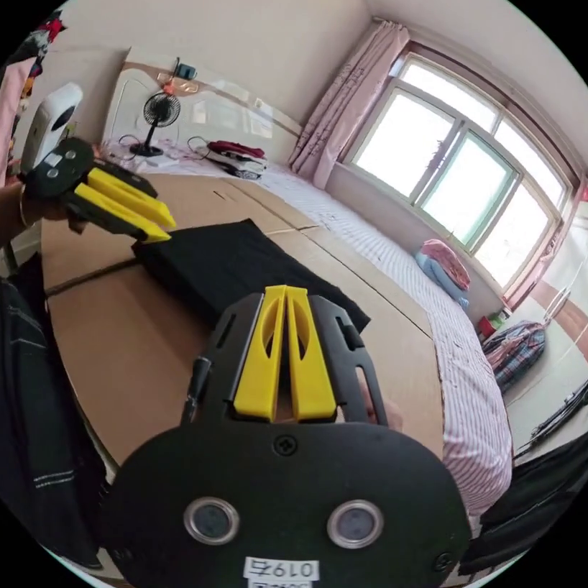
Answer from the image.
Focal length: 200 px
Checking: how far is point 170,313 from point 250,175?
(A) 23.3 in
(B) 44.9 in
B
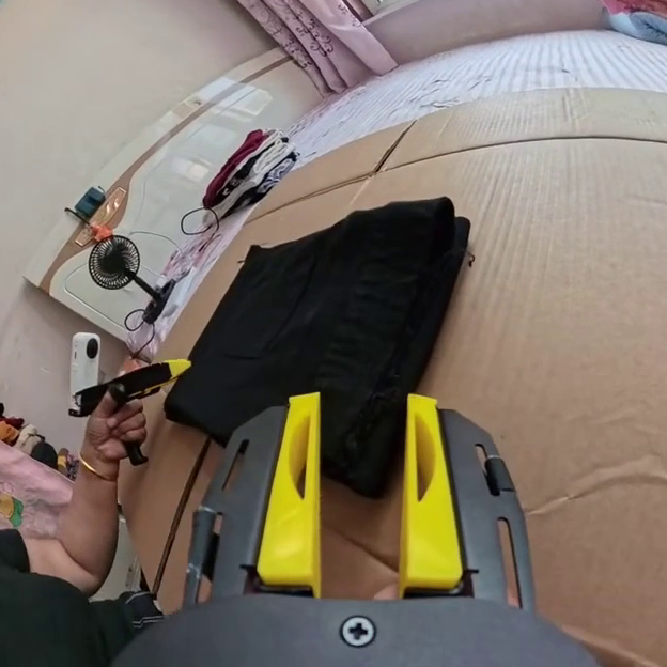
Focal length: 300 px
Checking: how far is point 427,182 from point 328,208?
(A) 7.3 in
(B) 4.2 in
A
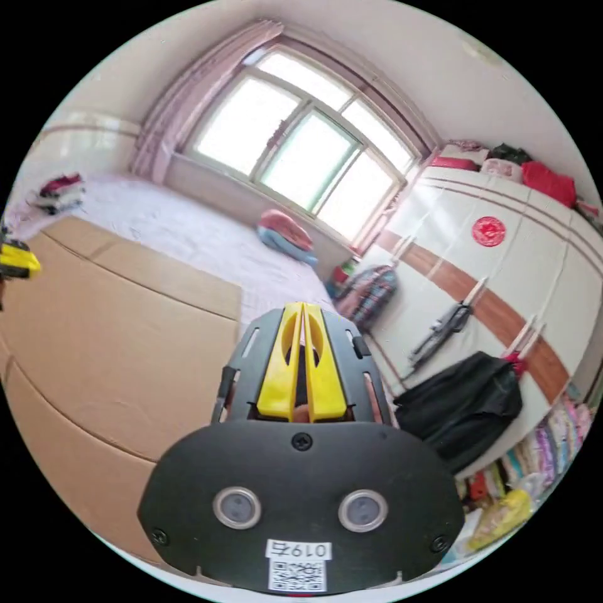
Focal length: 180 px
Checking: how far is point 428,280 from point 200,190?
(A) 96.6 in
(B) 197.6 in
A
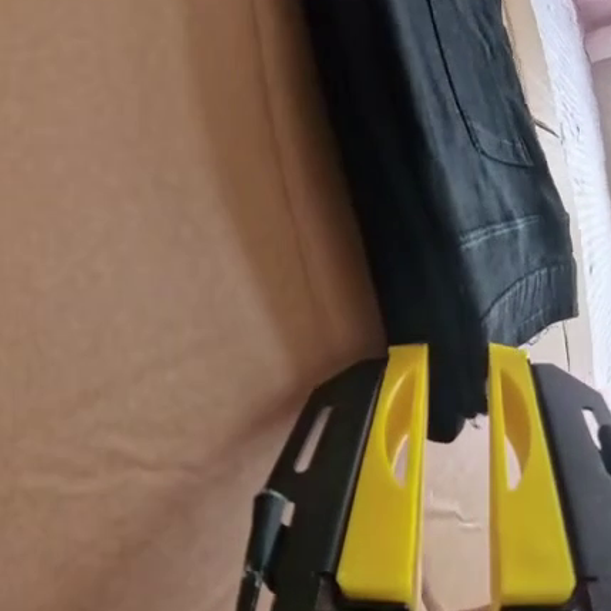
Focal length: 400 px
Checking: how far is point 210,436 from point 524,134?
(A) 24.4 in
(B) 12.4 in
B
